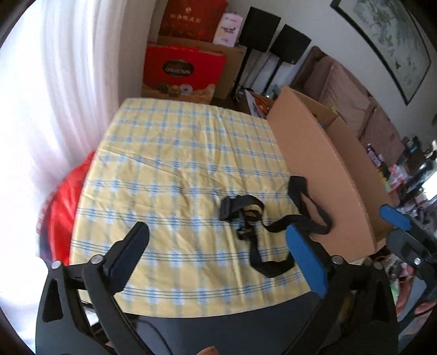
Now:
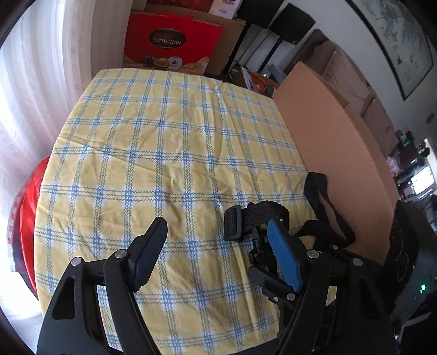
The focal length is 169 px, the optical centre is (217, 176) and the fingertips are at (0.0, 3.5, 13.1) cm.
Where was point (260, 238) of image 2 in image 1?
[245, 220]
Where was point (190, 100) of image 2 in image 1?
[197, 125]
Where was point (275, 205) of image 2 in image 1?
[253, 198]
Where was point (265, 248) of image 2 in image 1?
[248, 227]
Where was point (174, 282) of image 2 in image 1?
[181, 245]
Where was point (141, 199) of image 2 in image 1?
[162, 190]
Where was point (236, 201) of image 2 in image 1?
[229, 195]
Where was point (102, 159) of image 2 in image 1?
[135, 165]
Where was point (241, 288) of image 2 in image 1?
[229, 256]
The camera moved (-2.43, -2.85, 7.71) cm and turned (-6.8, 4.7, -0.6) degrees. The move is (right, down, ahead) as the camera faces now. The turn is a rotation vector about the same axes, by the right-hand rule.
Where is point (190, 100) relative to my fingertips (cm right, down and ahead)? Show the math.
In image 1: (197, 125)
Lens distortion: small
Without the rotation = (197, 125) rotated by (6.8, -4.7, 0.6) degrees = (182, 101)
Shift in x = 182 - 190 = -8 px, too small to triangulate
Depth ≈ 23.0 cm
Right of the camera ≈ -3.9 cm
Down from the camera ≈ -11.3 cm
Offset = (right, down, depth) - fingertips = (-3.9, -11.3, 23.0) - (0.0, 3.5, 13.1) = (-3.9, -14.8, 9.9) cm
Is that point where the fingertips would close? no
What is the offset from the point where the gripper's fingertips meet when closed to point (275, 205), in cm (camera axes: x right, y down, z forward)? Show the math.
In image 1: (253, 198)
Lens distortion: small
Without the rotation = (253, 198) rotated by (6.8, -4.7, 0.6) degrees = (238, 178)
Shift in x = 238 - 275 = -37 px
Pixels from centre = 238 - 217 = 21 px
Depth = (focal length · move right - pixels from centre · move ahead) / shift = (169 · (-2.43) - 21 · 7.71) / (-37) = (-410.67 - 161.91) / (-37) = -572.58 / (-37) = 15.5 cm
Right of the camera ≈ 5.6 cm
Down from the camera ≈ 2.8 cm
Offset = (right, down, depth) - fingertips = (5.6, 2.8, 15.5) - (0.0, 3.5, 13.1) = (5.6, -0.7, 2.4) cm
Is that point where the fingertips would close? no
